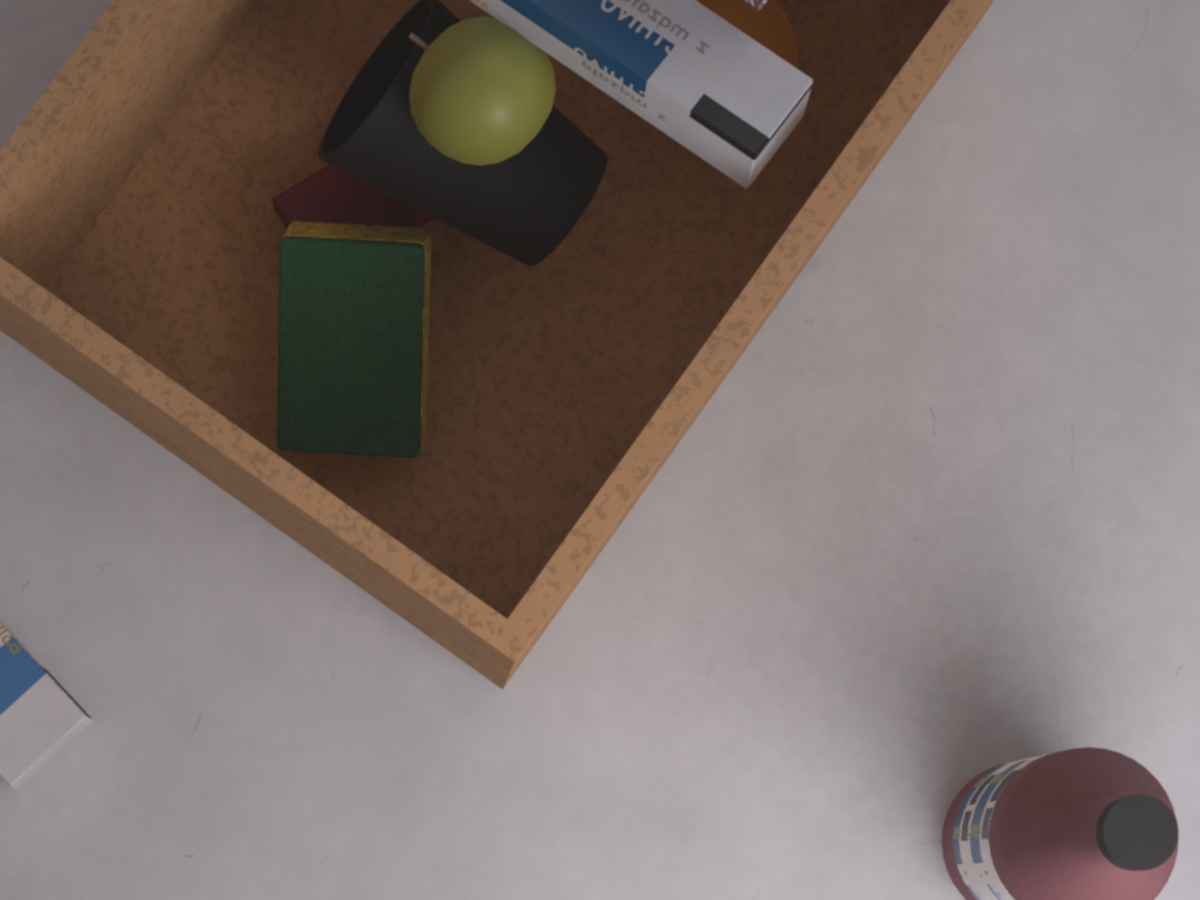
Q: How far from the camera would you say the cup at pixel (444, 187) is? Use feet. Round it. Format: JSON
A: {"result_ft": 6}
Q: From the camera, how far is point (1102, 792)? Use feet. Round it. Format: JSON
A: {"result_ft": 5}
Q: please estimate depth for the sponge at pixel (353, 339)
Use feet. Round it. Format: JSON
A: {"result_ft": 6}
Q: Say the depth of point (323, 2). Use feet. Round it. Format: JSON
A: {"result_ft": 6}
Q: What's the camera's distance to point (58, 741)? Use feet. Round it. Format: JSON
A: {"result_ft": 6}
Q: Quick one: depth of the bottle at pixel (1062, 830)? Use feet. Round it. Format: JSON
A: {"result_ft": 5}
